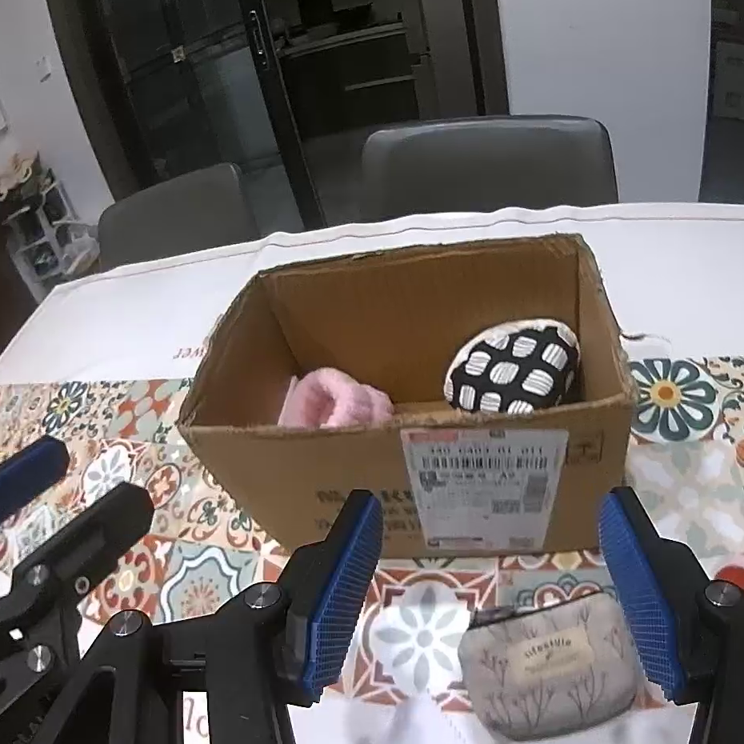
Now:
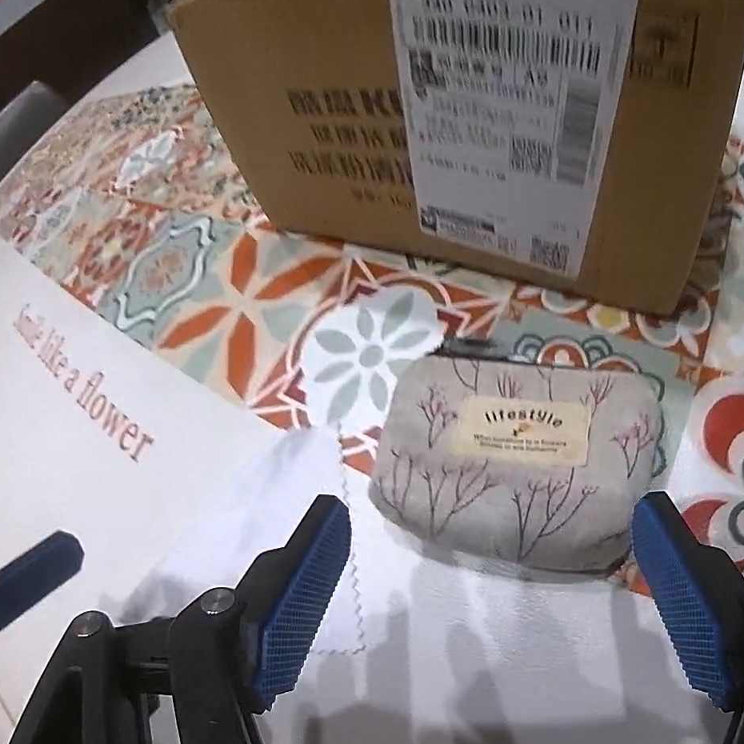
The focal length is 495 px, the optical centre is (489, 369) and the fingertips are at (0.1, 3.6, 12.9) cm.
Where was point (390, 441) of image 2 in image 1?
[479, 691]
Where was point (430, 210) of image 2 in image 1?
[435, 538]
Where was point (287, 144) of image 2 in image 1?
[313, 516]
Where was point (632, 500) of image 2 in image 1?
[629, 668]
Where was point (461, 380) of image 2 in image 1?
[498, 638]
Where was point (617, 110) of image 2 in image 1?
[559, 479]
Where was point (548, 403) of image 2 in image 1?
[557, 633]
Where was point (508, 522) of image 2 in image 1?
[571, 707]
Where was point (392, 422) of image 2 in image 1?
[472, 679]
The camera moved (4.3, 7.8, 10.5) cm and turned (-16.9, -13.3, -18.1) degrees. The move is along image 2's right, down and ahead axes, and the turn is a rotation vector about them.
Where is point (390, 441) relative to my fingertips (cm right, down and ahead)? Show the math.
Same point in image 1: (479, 691)
Lens distortion: too large to triangulate
Depth by eye ≈ 17.2 cm
Right of the camera = (x - centre x) × depth / focal length = (390 - 489) × 17.2 / 495 = -3.4 cm
Down from the camera = (y - centre y) × depth / focal length = (441 - 369) × 17.2 / 495 = 2.5 cm
Offset = (right, down, depth) - fingertips = (-3.4, 2.5, 17.2) - (0.1, 3.6, 12.9) = (-3.5, -1.1, 4.3) cm
Between the fingers? no
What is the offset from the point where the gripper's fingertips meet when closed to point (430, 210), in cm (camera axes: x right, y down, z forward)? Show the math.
Same point in image 1: (435, 538)
Lens distortion: too large to triangulate
Depth by eye ≈ 20.0 cm
Right of the camera ≈ -2.5 cm
Down from the camera ≈ -6.7 cm
Offset = (right, down, depth) - fingertips = (-2.5, -6.7, 20.0) - (0.1, 3.6, 12.9) = (-2.6, -10.3, 7.1) cm
Between the fingers? no
